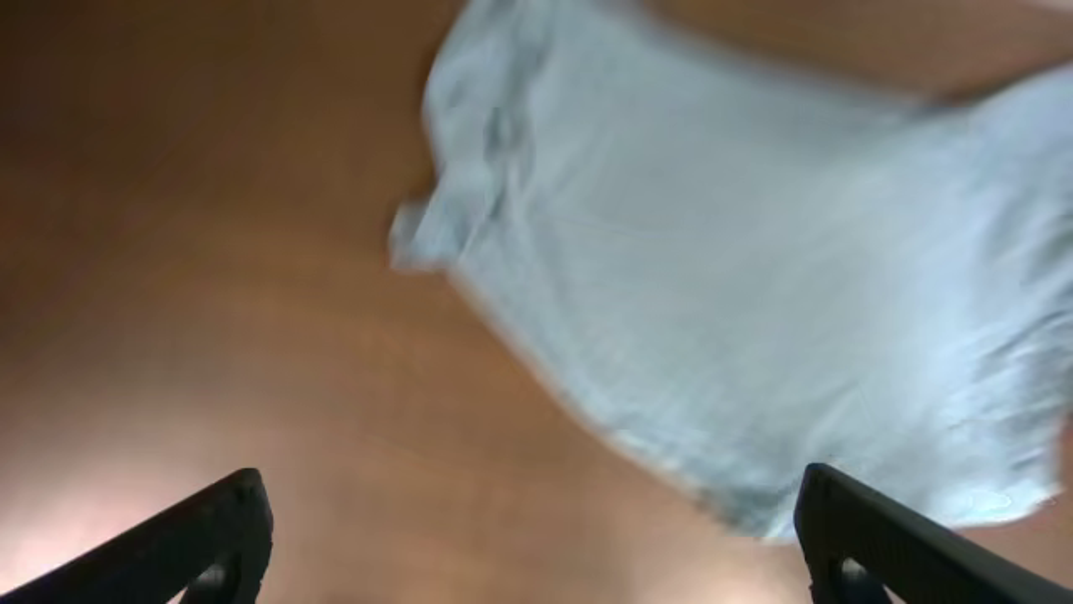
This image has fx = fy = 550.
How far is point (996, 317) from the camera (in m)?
0.510
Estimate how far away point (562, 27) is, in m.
0.495
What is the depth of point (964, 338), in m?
0.505
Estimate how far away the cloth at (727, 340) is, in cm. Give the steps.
Actual size ≈ 40.6 cm
Opposite edges: (704, 501), (769, 62)
Apparent size = sqrt((769 - 704)^2 + (501 - 62)^2) = 444 px
Depth = focal length * actual size / apparent size = 550 * 40.6 / 444 = 50.3 cm
